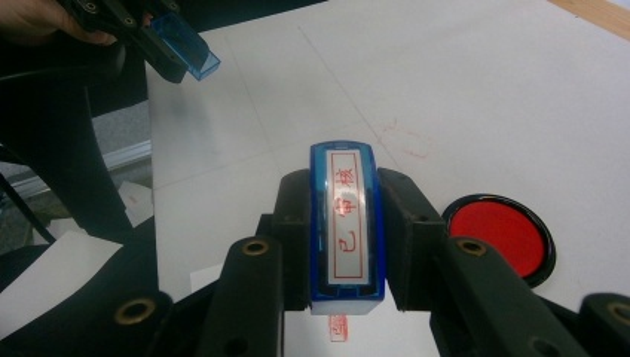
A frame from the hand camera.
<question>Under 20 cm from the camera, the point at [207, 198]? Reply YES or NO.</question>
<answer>NO</answer>
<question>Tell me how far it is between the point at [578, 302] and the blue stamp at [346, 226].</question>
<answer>19.2 cm</answer>
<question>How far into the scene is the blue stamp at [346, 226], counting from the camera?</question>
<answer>8.5 cm</answer>
